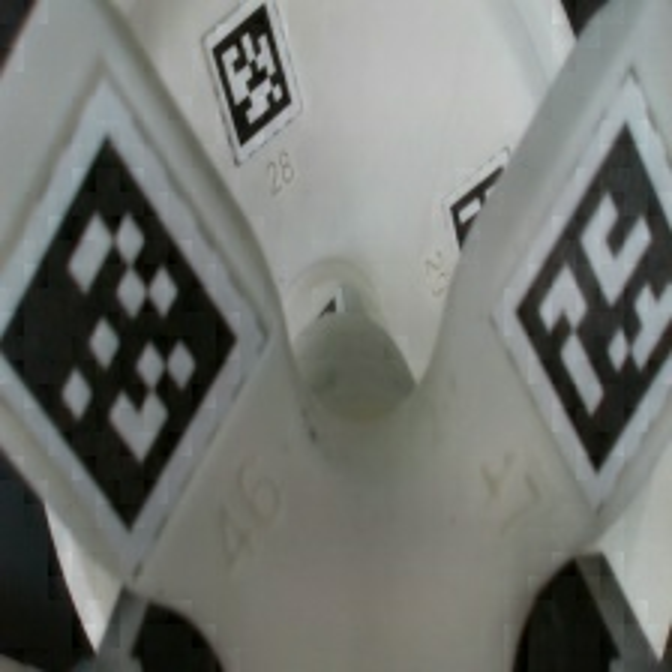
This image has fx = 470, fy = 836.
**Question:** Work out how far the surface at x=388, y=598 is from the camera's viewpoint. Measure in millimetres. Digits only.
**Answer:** 65

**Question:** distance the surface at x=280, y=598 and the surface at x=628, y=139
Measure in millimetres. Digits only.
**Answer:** 53

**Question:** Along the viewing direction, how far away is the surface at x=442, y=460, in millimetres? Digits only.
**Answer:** 62

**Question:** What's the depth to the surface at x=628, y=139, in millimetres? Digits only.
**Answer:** 53

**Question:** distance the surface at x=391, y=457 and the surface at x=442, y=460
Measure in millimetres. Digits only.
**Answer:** 7

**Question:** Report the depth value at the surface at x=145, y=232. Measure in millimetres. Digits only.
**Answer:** 51

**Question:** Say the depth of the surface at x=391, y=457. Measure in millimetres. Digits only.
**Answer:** 63

